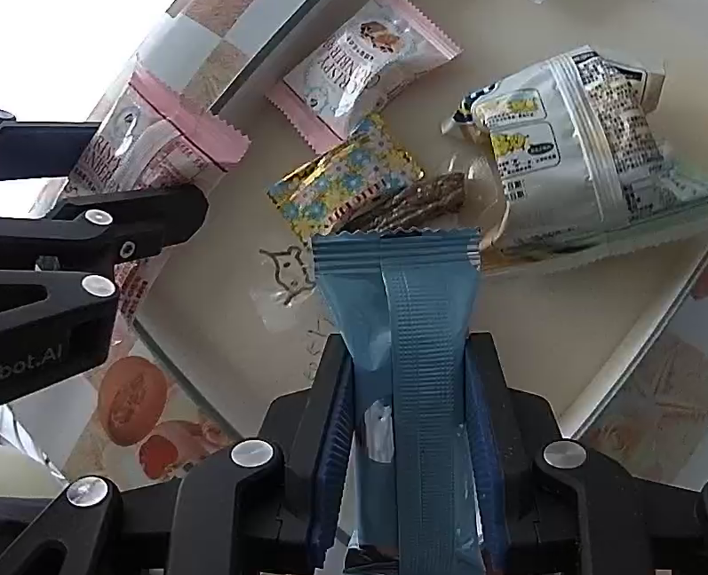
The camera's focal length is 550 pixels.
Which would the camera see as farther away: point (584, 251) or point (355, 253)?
Point (584, 251)
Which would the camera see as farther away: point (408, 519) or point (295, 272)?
Point (295, 272)
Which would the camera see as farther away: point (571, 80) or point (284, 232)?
Point (284, 232)
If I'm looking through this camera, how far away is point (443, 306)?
0.117 m
